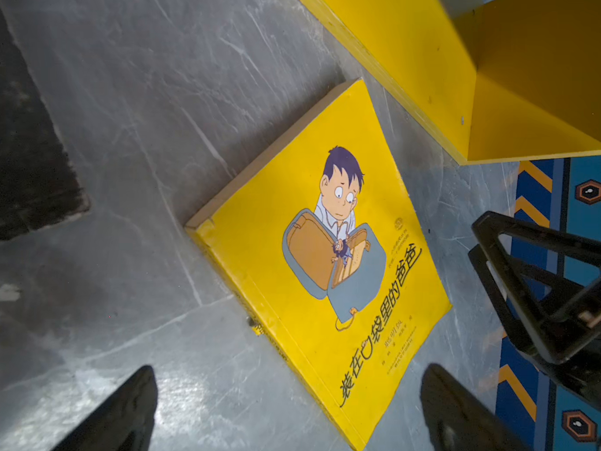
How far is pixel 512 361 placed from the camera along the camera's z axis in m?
0.61

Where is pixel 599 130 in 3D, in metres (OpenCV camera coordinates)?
(0.282, -0.085, 0.286)

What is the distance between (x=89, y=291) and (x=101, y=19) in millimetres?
98

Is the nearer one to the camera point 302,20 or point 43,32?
point 43,32

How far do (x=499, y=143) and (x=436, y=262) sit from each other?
14.6 centimetres

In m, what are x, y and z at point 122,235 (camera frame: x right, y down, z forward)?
(-0.073, 0.004, 0.119)

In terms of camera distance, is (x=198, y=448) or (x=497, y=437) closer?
(x=497, y=437)

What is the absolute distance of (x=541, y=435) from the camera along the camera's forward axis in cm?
56.2

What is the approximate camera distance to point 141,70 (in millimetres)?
119

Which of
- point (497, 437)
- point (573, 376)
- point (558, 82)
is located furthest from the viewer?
point (558, 82)

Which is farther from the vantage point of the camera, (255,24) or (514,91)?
(514,91)

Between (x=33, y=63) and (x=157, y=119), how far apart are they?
42 mm

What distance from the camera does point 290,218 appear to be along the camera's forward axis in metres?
0.16

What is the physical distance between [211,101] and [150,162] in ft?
0.14

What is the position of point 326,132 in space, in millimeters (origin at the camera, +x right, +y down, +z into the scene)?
(15, -52, 175)

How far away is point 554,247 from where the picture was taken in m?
0.17

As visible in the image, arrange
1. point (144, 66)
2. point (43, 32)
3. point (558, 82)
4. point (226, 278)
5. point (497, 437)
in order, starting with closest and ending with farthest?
point (497, 437) < point (43, 32) < point (144, 66) < point (226, 278) < point (558, 82)

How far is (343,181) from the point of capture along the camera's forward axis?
0.19 meters

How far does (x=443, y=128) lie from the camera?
1.014ft

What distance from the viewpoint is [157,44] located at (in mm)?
123

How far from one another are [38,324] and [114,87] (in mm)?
86

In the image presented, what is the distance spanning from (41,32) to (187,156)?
0.203ft

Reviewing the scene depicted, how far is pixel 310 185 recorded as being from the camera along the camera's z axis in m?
0.17
